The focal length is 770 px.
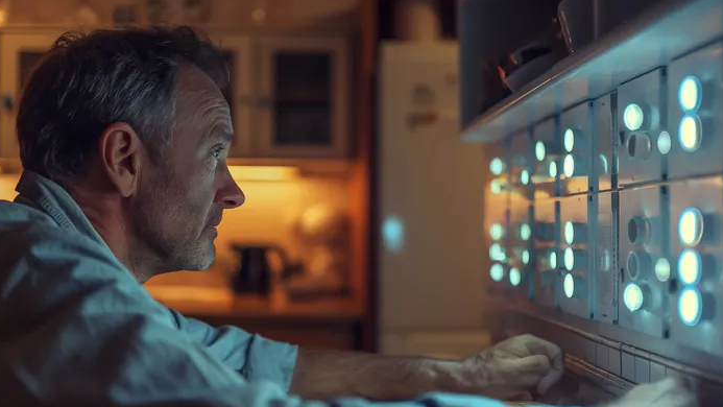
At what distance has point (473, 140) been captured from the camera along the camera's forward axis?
1258mm

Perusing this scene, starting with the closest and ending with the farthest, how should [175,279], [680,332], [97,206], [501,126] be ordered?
[680,332], [97,206], [501,126], [175,279]

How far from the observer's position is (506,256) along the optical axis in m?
1.16

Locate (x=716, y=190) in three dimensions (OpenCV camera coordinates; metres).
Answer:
(0.26, -0.01, 0.57)

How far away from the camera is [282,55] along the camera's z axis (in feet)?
9.11

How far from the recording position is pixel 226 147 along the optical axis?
1.00 m

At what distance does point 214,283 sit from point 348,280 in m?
0.52

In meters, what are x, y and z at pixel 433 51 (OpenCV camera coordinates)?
(0.22, -0.47, 2.39)

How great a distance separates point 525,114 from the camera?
960mm

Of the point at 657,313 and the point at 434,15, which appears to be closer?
the point at 657,313

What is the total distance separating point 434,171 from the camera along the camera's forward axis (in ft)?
7.87

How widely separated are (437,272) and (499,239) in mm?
1194

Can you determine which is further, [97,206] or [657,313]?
[97,206]

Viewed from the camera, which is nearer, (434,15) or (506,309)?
(506,309)

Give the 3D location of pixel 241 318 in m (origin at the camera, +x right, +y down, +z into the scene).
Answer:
(-0.39, 0.37, 2.50)

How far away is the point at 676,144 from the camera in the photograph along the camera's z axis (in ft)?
2.09

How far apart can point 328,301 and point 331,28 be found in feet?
3.16

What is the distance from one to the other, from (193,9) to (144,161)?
2.13 metres

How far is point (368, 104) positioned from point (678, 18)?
2006 millimetres

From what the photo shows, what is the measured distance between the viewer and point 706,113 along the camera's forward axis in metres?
0.59

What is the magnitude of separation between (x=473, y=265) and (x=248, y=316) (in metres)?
0.74

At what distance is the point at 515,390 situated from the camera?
905 mm

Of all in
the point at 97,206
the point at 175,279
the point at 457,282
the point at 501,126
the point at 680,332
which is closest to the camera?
the point at 680,332
